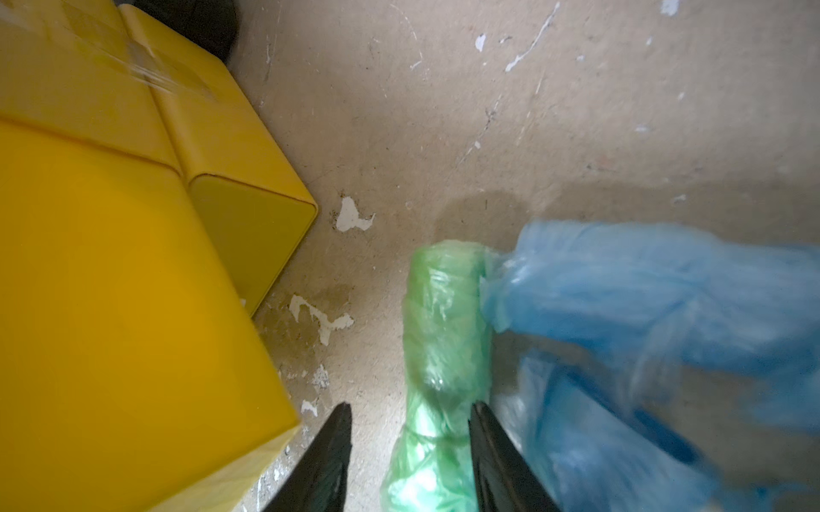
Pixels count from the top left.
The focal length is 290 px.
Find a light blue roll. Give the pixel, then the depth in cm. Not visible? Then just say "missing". (643, 288), 7.4 centimeters
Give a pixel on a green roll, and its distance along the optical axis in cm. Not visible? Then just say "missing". (447, 319), 10.4 centimeters
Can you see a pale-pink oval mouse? No
